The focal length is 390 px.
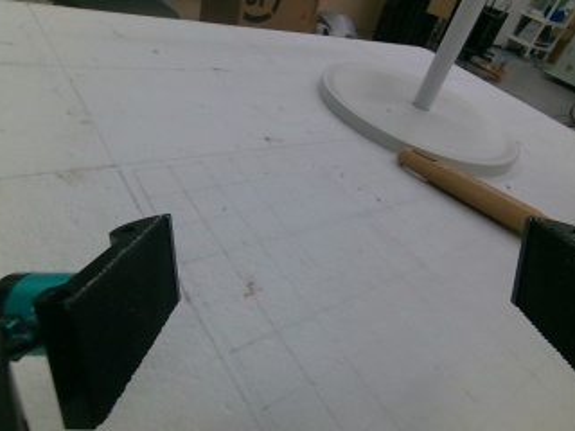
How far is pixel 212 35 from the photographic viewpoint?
44.0 centimetres

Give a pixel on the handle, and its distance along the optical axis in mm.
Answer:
(469, 191), 273 mm

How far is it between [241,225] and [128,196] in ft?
0.18

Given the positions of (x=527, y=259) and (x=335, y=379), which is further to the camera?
(x=335, y=379)

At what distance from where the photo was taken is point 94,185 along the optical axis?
0.19m

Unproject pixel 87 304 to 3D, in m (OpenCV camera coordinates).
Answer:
(-0.031, 0.014, 0.062)

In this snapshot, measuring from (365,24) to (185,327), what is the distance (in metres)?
3.26

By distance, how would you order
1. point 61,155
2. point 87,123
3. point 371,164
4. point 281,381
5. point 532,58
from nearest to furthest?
point 281,381 < point 61,155 < point 87,123 < point 371,164 < point 532,58

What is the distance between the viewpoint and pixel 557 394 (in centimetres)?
16.4

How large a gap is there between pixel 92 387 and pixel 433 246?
7.98 inches

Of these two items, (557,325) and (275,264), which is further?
(275,264)

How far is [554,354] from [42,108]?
308mm

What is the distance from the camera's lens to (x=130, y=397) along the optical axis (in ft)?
0.40

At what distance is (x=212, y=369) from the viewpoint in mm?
135

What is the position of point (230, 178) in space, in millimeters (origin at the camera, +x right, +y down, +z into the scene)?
(-32, -21, 227)

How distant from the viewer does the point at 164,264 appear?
9.0cm

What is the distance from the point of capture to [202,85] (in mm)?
322

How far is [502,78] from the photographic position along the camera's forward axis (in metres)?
3.35
